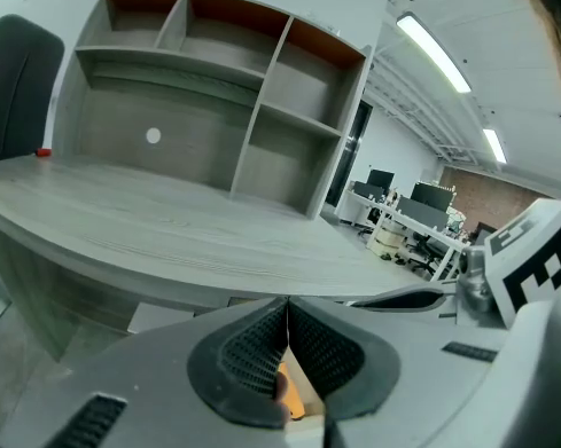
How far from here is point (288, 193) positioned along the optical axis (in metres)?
0.612

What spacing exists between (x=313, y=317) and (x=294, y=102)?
0.604 m

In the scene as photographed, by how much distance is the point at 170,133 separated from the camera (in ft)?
1.489

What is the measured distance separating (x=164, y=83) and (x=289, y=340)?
2.230ft

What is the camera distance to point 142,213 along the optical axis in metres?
0.244

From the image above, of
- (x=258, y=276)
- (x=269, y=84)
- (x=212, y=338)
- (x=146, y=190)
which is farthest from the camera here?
(x=269, y=84)

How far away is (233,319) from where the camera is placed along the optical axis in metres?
0.079

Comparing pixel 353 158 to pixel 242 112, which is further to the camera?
pixel 353 158

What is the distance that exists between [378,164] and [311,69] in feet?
11.848

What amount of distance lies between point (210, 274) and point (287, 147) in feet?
1.616

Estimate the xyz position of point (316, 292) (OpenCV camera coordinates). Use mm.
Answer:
(45, 89, 214)

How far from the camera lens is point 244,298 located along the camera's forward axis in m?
0.185

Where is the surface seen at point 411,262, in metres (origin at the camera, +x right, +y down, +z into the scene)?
(2.356, 0.740, 2.673)

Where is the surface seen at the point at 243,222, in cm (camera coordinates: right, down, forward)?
(-7.5, -0.2, 35.0)

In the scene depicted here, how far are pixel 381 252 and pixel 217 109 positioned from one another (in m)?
2.836

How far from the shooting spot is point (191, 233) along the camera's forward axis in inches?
9.77

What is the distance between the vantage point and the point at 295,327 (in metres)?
0.099

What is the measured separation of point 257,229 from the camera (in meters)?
0.342

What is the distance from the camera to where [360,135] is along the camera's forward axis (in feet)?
10.025

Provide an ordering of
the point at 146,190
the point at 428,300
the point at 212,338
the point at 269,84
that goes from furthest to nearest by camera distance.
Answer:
the point at 269,84 → the point at 146,190 → the point at 428,300 → the point at 212,338

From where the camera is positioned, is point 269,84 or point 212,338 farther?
point 269,84

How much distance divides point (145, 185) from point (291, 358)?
489 mm

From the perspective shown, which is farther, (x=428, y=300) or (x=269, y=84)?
(x=269, y=84)
